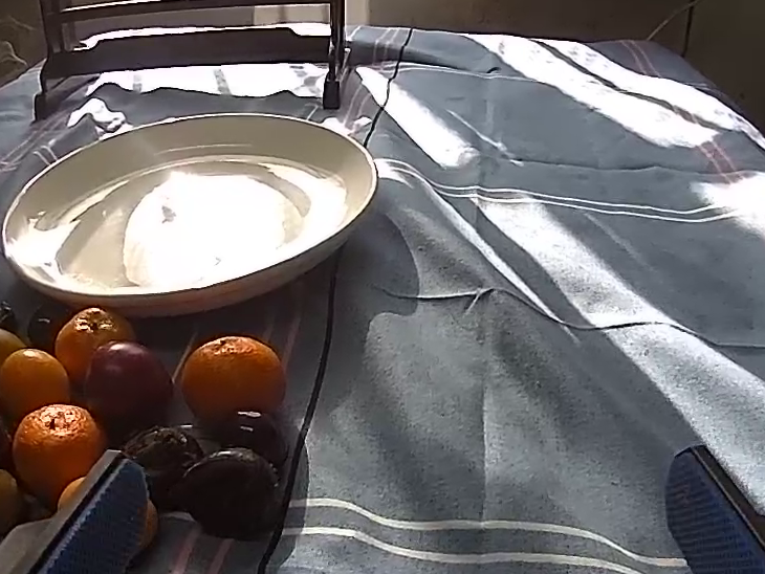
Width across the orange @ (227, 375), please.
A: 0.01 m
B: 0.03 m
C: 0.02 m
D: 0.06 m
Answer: B
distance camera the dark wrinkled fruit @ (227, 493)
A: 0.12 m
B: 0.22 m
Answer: B
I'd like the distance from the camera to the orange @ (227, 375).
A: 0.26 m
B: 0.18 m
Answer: A
